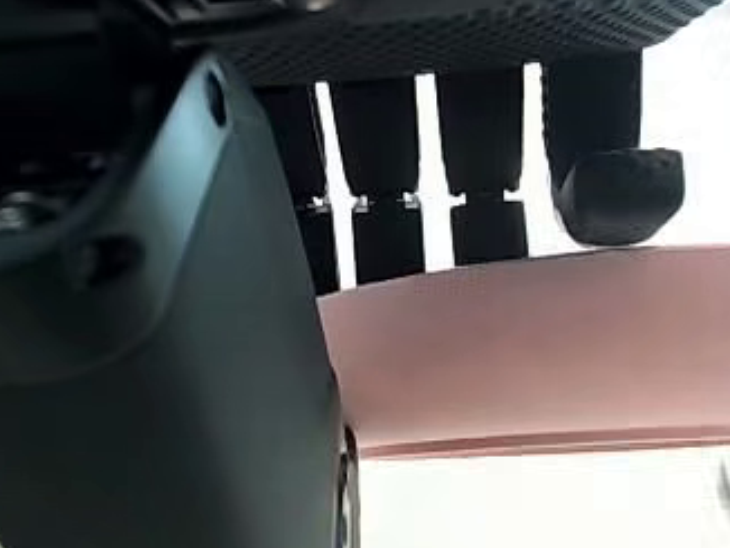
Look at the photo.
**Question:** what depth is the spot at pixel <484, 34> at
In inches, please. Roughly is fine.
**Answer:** 3in

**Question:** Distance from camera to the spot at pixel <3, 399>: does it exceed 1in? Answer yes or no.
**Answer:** Yes

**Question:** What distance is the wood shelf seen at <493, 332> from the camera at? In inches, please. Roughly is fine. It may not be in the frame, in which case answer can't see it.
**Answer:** can't see it

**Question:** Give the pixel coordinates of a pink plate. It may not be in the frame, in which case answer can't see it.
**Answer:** <661, 347>

